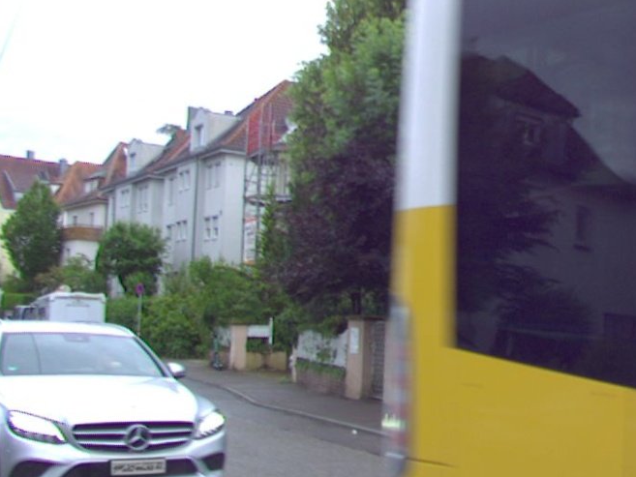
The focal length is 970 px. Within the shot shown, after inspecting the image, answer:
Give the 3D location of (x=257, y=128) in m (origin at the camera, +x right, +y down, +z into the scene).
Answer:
(-2.74, -5.27, 49.80)

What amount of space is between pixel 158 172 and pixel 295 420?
50876 mm

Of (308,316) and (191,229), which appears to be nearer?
(308,316)

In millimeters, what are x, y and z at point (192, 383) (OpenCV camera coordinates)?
(-1041, 1222, 8767)

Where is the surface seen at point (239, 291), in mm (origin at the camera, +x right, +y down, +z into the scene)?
(-2573, 1813, 35055)

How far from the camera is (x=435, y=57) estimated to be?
3221mm

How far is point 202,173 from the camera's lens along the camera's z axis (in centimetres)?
5641

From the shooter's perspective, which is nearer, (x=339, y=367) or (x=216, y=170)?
(x=339, y=367)

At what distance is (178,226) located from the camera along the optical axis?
59.2m

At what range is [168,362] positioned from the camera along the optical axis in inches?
389

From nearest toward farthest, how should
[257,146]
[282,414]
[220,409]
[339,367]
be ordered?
[220,409]
[282,414]
[339,367]
[257,146]

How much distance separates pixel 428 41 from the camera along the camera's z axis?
325 centimetres

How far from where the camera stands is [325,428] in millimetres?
14611

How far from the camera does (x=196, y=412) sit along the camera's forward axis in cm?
831

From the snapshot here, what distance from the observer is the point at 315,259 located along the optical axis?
20.2 m

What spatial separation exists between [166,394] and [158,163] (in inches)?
2185

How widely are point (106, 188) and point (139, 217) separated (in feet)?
29.0

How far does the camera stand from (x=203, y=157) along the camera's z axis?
186ft

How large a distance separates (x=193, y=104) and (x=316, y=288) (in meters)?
48.8

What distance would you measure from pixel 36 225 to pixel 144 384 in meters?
77.6

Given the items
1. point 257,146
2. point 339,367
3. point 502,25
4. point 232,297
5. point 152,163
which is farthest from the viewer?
point 152,163

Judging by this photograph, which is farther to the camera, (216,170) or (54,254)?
(54,254)

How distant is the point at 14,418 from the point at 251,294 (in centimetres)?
2700
